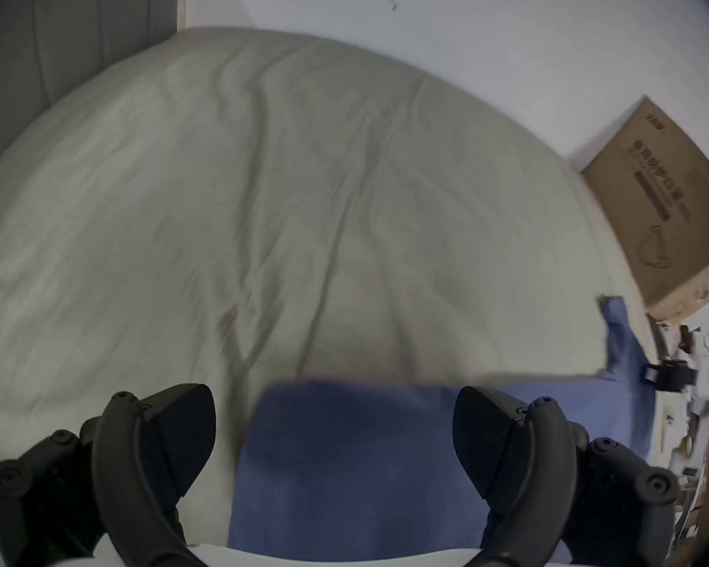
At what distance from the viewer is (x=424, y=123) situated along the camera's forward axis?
32.8 cm

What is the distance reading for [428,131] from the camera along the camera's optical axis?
31.7 centimetres

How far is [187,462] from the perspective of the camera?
0.199 feet

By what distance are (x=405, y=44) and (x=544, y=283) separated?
688mm

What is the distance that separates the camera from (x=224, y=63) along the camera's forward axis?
0.907 ft

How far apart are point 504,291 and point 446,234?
0.252ft

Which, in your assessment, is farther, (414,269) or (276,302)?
(414,269)

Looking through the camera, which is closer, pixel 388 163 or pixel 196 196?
pixel 196 196

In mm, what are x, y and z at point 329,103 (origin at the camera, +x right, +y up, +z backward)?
(-29, 227, -276)

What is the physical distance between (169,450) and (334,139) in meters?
0.27

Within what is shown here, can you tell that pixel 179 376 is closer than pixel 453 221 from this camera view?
Yes

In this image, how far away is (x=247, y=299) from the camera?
14.2 cm

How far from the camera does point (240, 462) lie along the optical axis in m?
0.10

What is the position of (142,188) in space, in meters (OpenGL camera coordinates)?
(-0.164, 0.072, -0.147)

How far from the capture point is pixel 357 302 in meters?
0.16

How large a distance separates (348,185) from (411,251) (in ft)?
0.25

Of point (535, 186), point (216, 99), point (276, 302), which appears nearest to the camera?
point (276, 302)

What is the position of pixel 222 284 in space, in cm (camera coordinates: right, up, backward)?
(-7.8, -0.1, -14.0)

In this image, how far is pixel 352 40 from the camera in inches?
19.39

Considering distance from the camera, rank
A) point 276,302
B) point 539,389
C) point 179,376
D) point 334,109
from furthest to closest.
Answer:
point 334,109 → point 539,389 → point 276,302 → point 179,376

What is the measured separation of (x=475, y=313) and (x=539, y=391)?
0.303 feet

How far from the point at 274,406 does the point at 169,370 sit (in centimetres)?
6.0

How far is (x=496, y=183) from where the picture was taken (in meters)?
0.31
